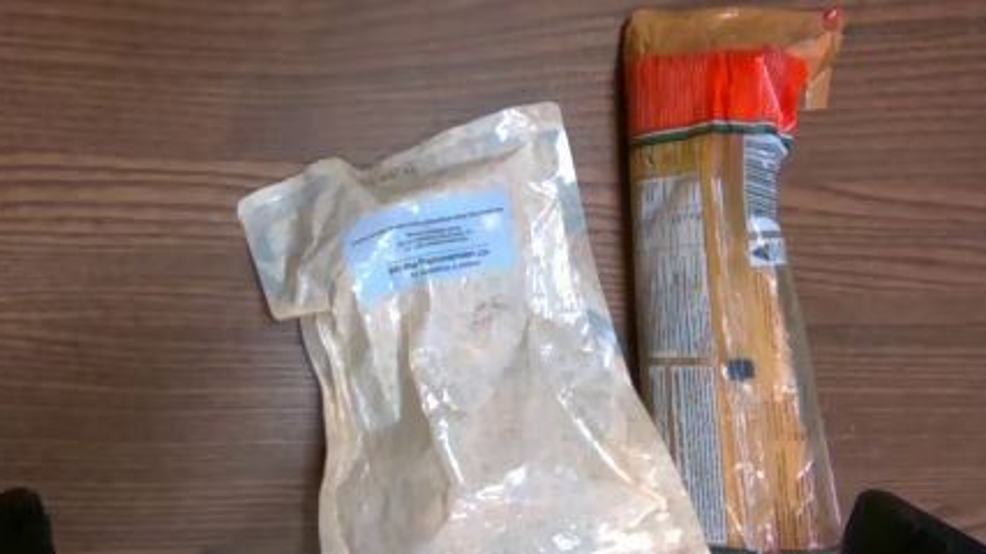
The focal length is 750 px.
**Which side of the black barcode at (760,146), left or right as the camera sees it, would you poke so that it slides closer to the label at (437,238)?
A) right
B) left**
A) right

**If a gradient fades the image to black at its top edge, which of the black barcode at (760,146) or the label at (437,238) would be dimmed more?
A) the black barcode
B) the label**
A) the black barcode

